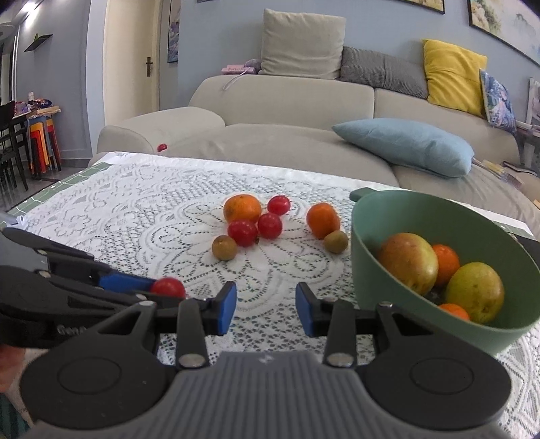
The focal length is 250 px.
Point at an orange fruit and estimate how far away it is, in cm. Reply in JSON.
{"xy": [323, 220], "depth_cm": 29.2}
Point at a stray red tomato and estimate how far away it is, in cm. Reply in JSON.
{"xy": [280, 205], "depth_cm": 34.7}
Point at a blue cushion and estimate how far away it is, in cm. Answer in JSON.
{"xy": [411, 144], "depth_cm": 61.4}
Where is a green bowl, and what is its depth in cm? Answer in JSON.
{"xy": [383, 214], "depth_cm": 23.9}
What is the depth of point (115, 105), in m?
2.015
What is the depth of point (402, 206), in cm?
24.4
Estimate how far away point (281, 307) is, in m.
0.214
